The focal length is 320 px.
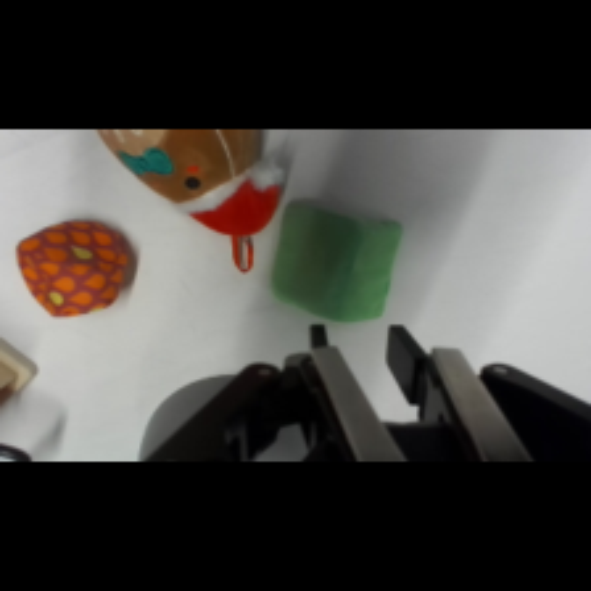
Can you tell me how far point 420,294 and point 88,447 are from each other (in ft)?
1.127

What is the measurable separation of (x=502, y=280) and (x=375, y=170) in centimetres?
15.5

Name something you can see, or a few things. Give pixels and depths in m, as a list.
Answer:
- ball (77, 265): 0.213 m
- green triangle (336, 259): 0.230 m
- red-and-tan toy (212, 178): 0.190 m

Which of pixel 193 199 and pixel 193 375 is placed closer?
pixel 193 199

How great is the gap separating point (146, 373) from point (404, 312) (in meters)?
0.241

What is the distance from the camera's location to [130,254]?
0.849 feet

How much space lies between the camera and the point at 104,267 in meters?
0.224

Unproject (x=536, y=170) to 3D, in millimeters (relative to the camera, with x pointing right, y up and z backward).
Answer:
(199, 107, -264)

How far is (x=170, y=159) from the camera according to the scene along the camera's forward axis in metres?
0.177

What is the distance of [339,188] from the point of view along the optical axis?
0.256 m

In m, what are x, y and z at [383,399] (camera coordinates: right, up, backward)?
(0.086, -0.099, -0.314)

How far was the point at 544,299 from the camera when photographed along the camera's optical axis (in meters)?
0.298

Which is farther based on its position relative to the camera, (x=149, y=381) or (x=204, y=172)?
(x=149, y=381)

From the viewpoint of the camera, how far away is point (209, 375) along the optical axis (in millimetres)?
293

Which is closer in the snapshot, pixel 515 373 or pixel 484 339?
pixel 515 373

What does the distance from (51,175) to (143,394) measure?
0.194m

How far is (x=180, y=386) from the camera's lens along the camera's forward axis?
0.965 ft

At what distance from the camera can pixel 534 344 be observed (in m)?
0.310
